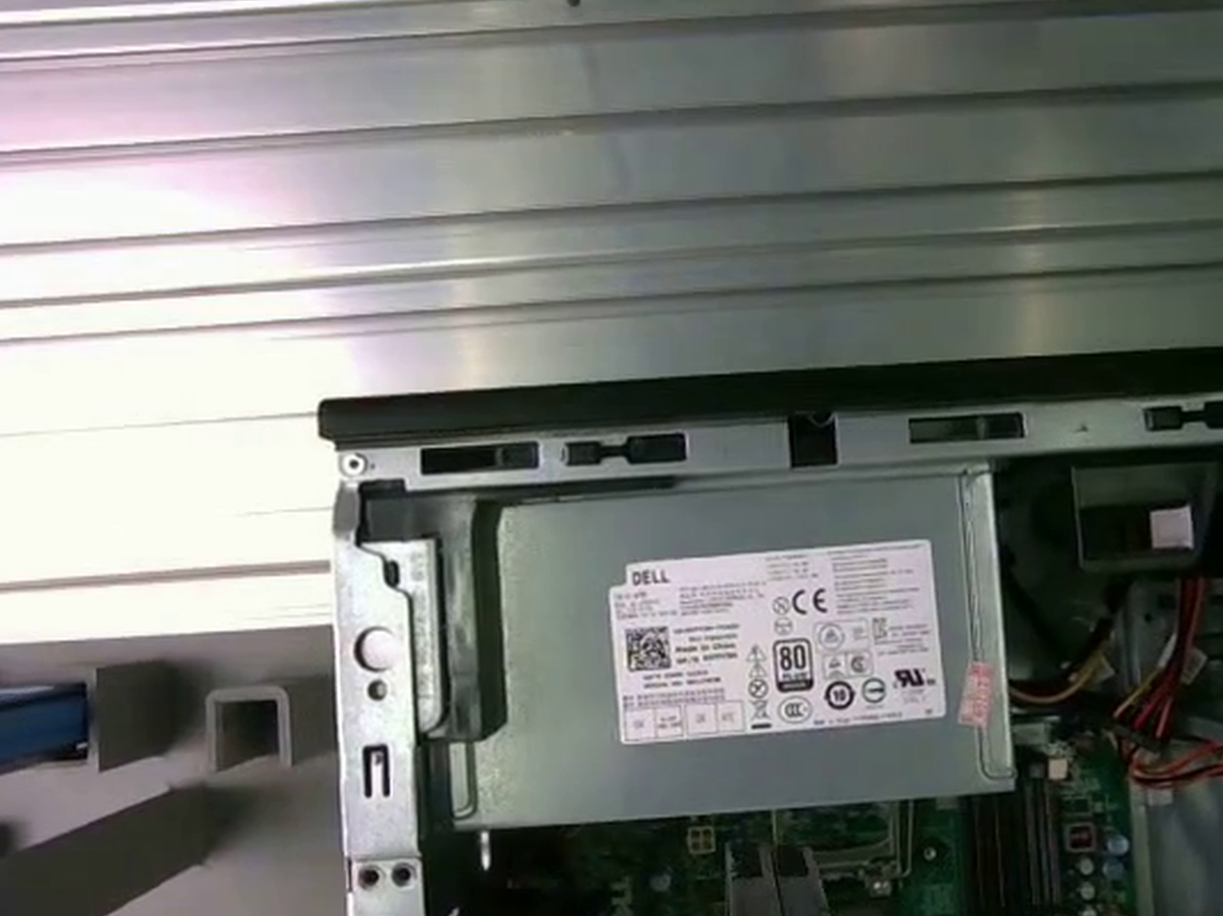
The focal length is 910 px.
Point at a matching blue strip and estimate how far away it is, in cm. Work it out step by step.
Pixel: (28, 724)
Edges: (29, 690), (35, 763)
Span in the image = √((35 - 29)² + (763 - 690)²) = 73 px
Physical span ≈ 2.5 cm
Distance = focal length × physical span / span in the image = 910 × 2.5 / 73 = 31.2 cm
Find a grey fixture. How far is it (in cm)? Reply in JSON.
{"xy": [242, 728], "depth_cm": 33.5}
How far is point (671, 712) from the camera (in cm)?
21.4
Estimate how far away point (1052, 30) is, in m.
0.387
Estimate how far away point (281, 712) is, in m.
0.325
